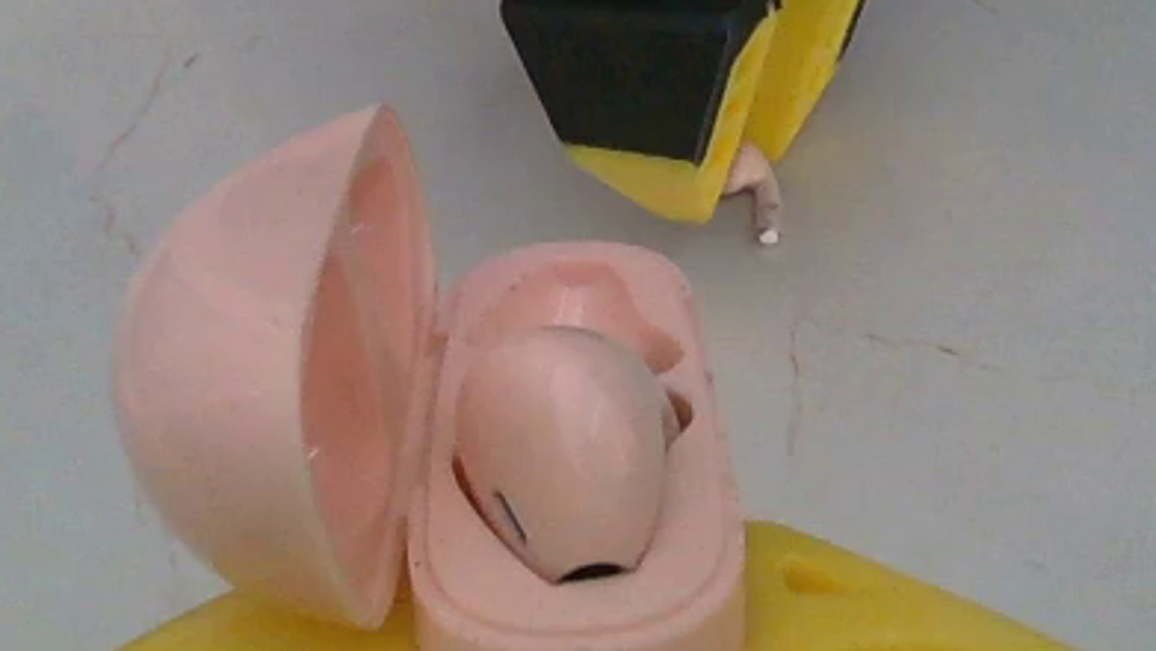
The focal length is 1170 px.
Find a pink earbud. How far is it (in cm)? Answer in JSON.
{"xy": [563, 418], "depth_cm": 6.6}
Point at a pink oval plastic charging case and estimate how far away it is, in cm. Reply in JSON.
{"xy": [294, 359], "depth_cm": 6.2}
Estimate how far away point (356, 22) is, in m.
0.41
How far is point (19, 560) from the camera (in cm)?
28.2
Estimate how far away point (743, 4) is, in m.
0.24
